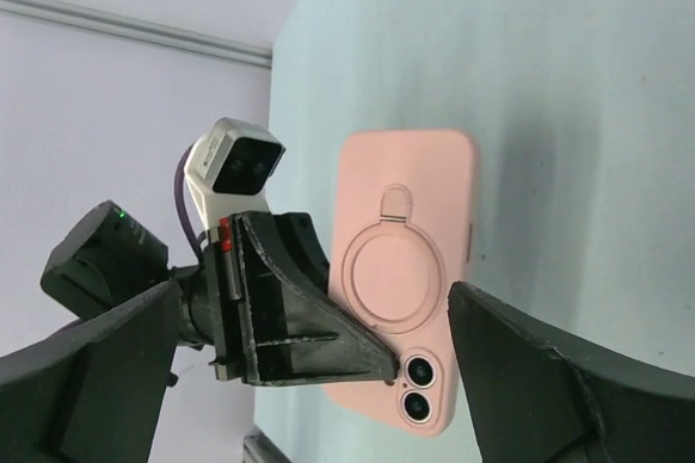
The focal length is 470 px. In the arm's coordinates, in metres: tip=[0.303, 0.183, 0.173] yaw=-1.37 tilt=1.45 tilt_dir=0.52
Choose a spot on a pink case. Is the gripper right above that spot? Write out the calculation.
Pink case: pixel (406, 181)
Where the gripper would land: (654, 319)
Gap right in the image ≈ -0.038 m
Gap up in the image ≈ 0.068 m
Image right, in the arm's axes = (cos(yaw), sin(yaw)) = (cos(-1.37), sin(-1.37)) = (0.199, -0.980)
Image up, in the arm's axes = (-sin(yaw), cos(yaw)) = (0.980, 0.199)
Move = gap right × image right + gap up × image up = -0.038 × (0.199, -0.980) + 0.068 × (0.980, 0.199) = (0.059, 0.051) m
Goal = tip + move = (0.303, 0.183) + (0.059, 0.051) = (0.362, 0.234) m
Distance to move = √(0.059² + 0.051²) = 0.078 m
Lined up (within 0.02 m)? 0.078 ≥ 0.02, so no
